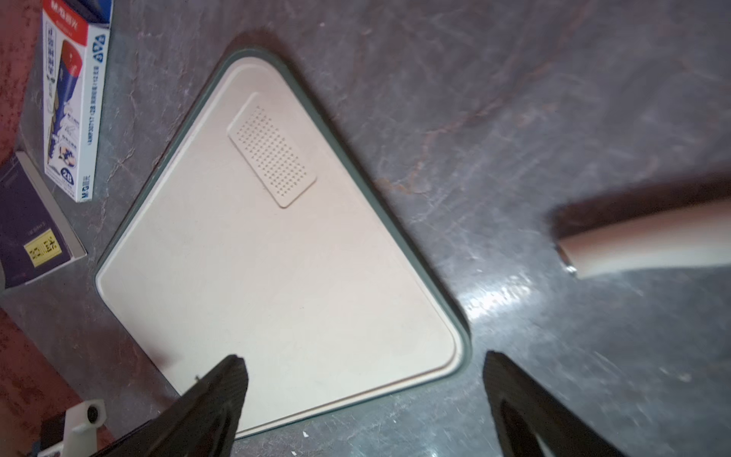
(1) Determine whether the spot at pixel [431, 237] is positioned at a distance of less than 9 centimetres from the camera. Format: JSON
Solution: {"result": false}
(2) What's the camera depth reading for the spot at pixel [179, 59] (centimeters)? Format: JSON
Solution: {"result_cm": 20.0}
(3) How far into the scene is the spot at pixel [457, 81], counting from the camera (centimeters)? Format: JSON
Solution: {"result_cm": 14.7}
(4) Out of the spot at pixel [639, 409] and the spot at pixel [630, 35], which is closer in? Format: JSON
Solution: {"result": "spot at pixel [630, 35]"}
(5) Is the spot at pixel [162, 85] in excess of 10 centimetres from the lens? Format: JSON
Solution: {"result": true}
